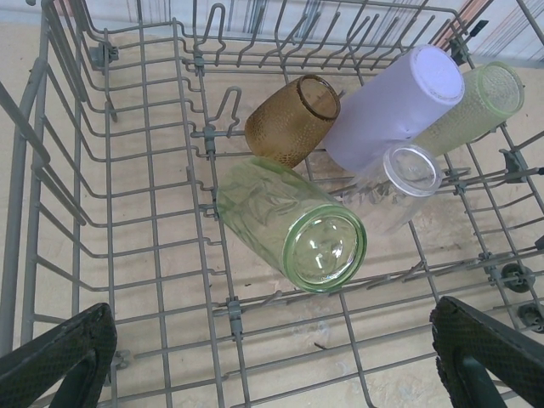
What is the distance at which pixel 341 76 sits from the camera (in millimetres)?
476

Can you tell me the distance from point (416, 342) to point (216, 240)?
0.811ft

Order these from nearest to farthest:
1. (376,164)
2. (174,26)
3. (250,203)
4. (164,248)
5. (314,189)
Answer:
(314,189) < (250,203) < (376,164) < (164,248) < (174,26)

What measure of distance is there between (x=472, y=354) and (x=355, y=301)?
0.301m

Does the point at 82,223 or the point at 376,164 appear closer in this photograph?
the point at 82,223

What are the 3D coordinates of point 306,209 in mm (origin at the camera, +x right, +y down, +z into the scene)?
(24, 5, 213)

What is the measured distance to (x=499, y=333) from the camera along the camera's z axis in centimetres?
7.0

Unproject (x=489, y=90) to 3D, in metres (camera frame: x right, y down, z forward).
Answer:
(0.215, -0.108, 0.319)

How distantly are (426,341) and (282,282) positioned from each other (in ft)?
0.577

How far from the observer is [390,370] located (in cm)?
34.6

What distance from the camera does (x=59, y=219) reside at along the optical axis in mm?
328

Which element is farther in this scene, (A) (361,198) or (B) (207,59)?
(B) (207,59)

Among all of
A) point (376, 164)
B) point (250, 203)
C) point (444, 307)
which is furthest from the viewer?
point (376, 164)

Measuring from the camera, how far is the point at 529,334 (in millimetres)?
399

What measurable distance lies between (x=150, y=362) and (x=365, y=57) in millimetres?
489

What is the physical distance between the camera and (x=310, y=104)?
0.294 m

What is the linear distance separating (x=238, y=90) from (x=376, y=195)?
0.162 metres

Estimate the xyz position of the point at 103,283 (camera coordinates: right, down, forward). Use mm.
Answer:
(-159, 78, 316)

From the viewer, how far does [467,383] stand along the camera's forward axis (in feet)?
0.260

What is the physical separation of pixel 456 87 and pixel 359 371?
27.4 centimetres

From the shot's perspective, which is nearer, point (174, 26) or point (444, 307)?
point (444, 307)

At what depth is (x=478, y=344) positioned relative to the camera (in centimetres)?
7.5

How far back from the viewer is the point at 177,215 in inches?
13.25
